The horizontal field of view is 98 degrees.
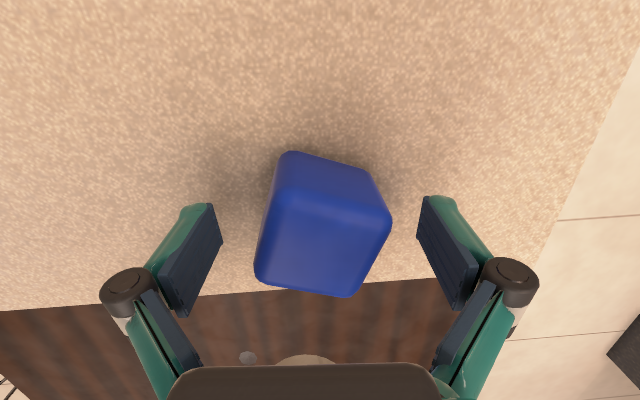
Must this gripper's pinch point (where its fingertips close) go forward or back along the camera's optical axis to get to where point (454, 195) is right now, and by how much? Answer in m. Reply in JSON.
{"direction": "forward", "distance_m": 0.024}

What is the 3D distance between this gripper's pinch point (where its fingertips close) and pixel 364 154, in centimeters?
4.1

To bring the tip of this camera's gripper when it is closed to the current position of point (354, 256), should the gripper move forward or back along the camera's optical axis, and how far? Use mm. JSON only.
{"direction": "back", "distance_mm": 24}

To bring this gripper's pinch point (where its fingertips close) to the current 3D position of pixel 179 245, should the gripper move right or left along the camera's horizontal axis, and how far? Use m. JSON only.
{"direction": "left", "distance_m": 0.052}

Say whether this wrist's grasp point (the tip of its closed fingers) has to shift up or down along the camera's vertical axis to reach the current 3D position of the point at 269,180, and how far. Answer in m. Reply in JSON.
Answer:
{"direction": "up", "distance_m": 0.019}

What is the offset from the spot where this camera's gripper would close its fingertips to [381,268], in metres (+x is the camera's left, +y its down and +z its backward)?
(-0.042, 0.036, -0.050)

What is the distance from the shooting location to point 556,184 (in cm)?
16.1

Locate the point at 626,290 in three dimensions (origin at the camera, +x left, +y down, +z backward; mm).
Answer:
(-1122, 331, -1030)

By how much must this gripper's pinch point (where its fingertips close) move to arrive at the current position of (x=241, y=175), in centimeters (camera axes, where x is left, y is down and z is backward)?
(4.0, -2.2, -1.0)

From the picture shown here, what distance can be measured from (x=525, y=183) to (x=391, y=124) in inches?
3.50

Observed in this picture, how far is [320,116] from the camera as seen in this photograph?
0.436 ft

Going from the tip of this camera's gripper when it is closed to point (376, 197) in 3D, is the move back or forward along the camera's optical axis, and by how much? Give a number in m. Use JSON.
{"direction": "back", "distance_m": 0.020}

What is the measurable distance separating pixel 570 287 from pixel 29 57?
1.393 metres

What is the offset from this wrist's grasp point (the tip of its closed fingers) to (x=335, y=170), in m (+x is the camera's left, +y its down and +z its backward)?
(-0.008, -0.022, 0.009)

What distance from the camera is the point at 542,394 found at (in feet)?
4.632

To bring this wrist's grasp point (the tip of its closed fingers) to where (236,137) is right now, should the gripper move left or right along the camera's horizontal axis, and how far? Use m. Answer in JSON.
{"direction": "left", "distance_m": 0.039}

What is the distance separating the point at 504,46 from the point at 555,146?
0.064 m

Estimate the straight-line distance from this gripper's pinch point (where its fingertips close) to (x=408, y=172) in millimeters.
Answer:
56

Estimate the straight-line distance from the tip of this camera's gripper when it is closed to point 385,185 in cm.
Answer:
4.4

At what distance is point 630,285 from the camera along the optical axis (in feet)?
3.337
